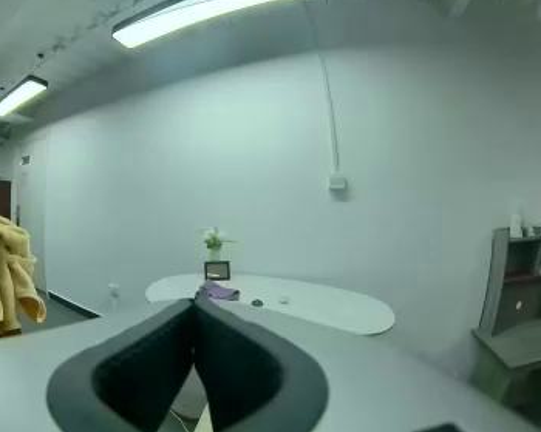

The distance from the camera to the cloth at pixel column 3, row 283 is 14 cm.
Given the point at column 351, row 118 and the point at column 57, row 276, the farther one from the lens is the point at column 57, row 276.
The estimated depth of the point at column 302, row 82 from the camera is 135 cm.
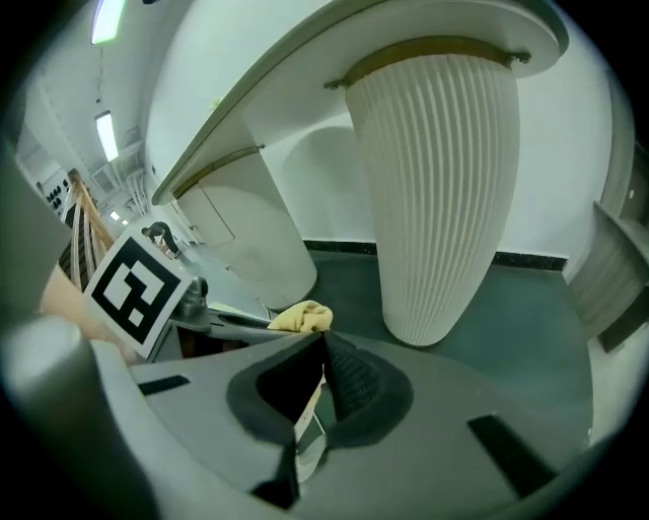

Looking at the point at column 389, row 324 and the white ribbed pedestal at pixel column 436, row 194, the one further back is the point at column 389, row 324.
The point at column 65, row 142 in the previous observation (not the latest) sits 170 cm from the camera.
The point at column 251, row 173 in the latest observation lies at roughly 47 cm from the camera.
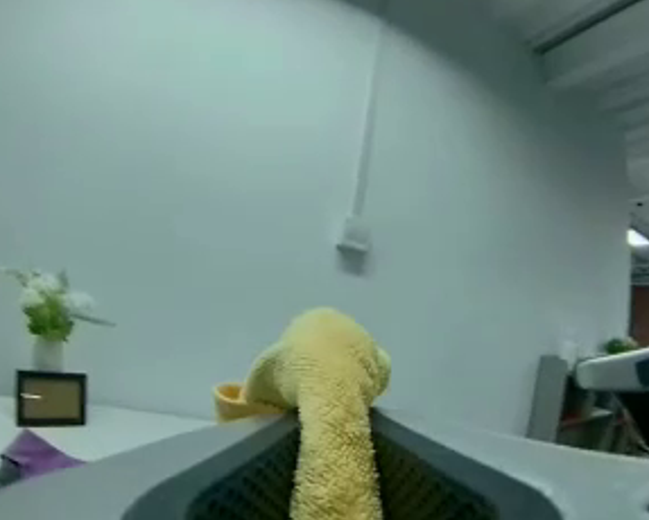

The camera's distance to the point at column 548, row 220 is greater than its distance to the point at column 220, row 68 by 52 cm.
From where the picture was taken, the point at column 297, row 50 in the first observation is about 133 cm away.
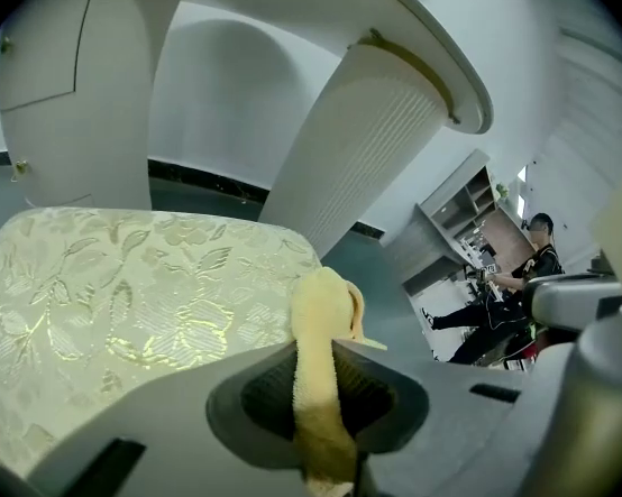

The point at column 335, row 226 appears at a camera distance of 47 cm.
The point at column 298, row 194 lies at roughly 42 cm from the camera.
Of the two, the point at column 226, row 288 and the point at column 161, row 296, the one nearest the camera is the point at column 161, row 296.
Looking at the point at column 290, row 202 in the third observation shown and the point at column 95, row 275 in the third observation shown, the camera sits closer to the point at column 95, row 275 in the third observation shown.
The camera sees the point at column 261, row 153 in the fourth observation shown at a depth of 70 cm.
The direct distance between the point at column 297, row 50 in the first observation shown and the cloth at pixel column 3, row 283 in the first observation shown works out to 172 cm.
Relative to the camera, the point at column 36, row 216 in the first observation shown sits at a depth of 186 cm.
